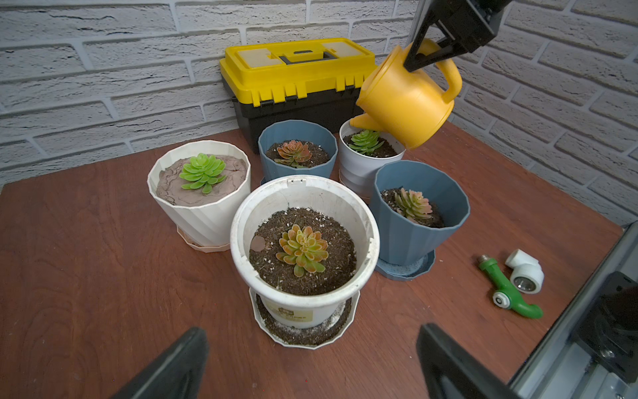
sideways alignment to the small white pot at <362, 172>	right 9.1cm
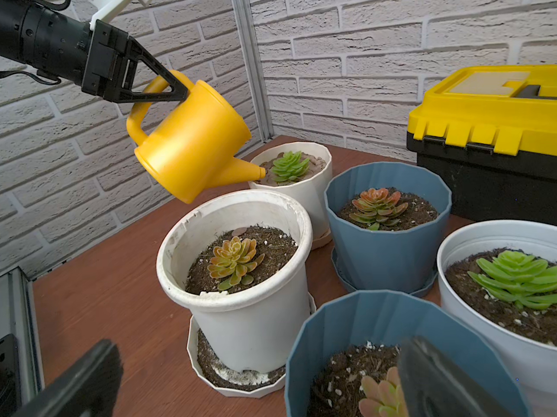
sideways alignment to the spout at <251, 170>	left 1.7cm
